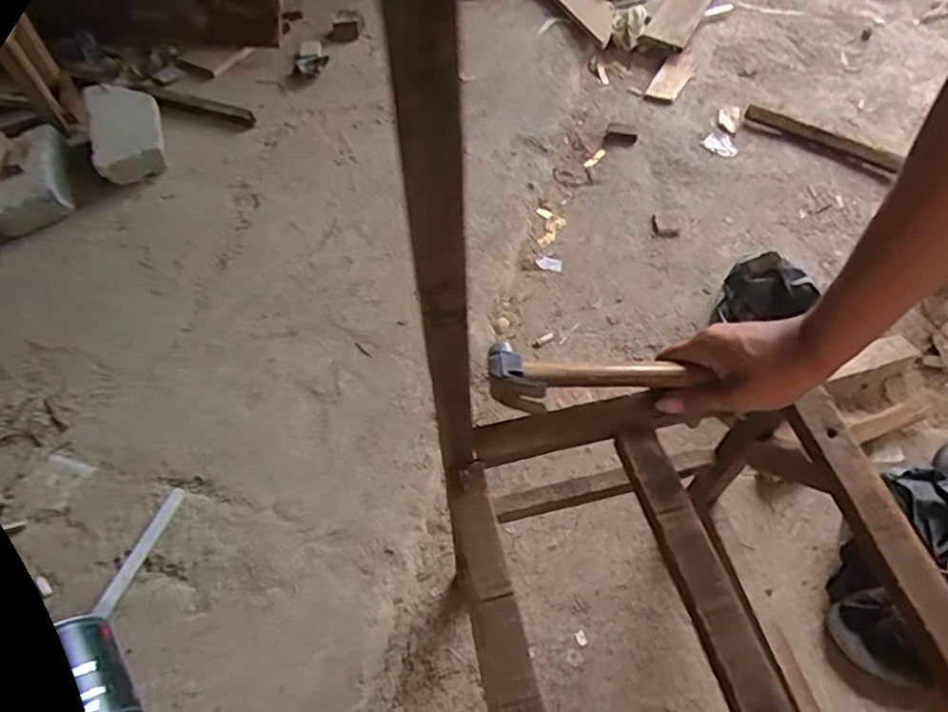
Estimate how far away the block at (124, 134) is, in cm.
117.3
